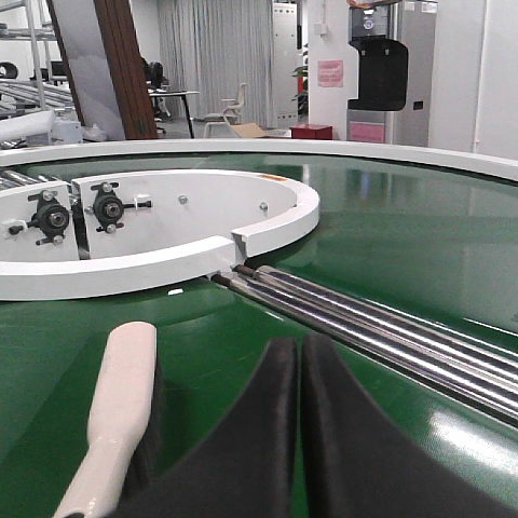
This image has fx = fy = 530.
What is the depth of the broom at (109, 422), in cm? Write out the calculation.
Physical size: about 3.6 cm
Edge pixels: (89, 416), (144, 433)
Apparent size = sqrt((144 - 89)^2 + (433 - 416)^2) = 58 px
Depth = focal length * physical size / apparent size = 530 * 3.6 / 58 = 32.9 cm
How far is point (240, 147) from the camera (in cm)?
170.0
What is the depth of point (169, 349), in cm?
51.1
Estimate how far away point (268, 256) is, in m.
0.76
